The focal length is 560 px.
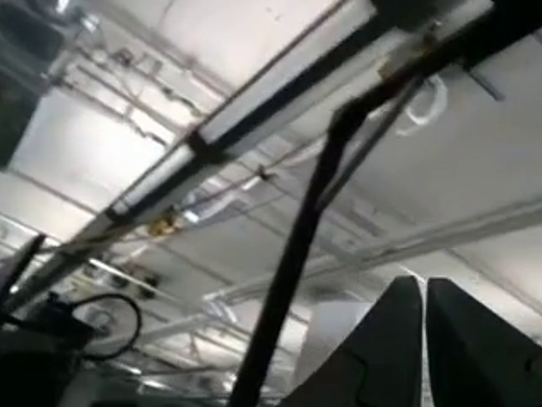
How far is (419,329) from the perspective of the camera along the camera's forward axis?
0.079 metres

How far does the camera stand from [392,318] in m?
0.082

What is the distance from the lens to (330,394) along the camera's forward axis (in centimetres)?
6.2

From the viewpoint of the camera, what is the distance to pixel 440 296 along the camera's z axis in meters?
0.092

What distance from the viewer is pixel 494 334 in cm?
7.4

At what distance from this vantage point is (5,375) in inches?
18.86
